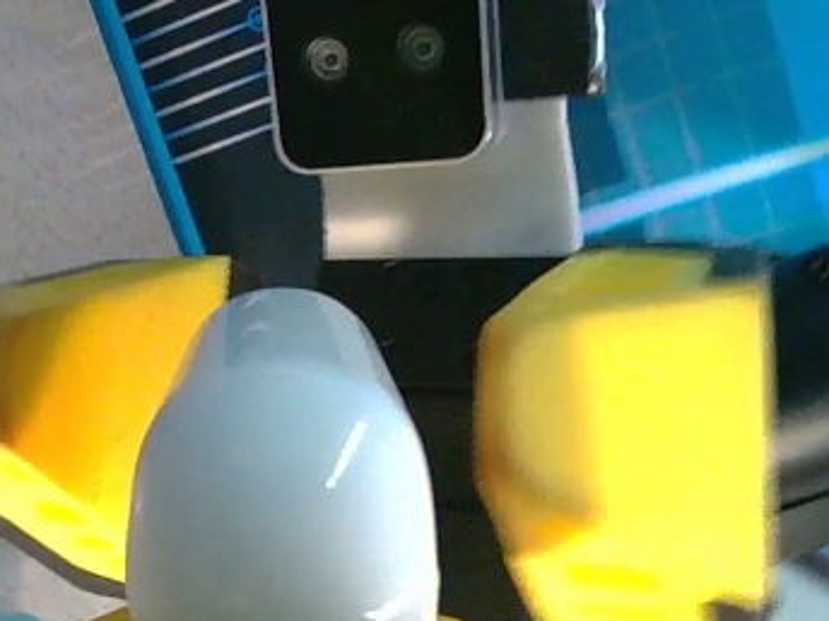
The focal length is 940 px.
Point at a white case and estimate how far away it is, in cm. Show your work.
Pixel: (280, 569)
Edge pixels: (128, 596), (437, 596)
Size in pixels = 437 - 128 = 309 px
True size ~ 1.9 cm
Distance from the camera = focal length * true size / size in pixels = 940 * 1.9 / 309 = 5.8 cm
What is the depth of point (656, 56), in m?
0.618
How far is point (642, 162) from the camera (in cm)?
63.3
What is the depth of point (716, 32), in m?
0.607
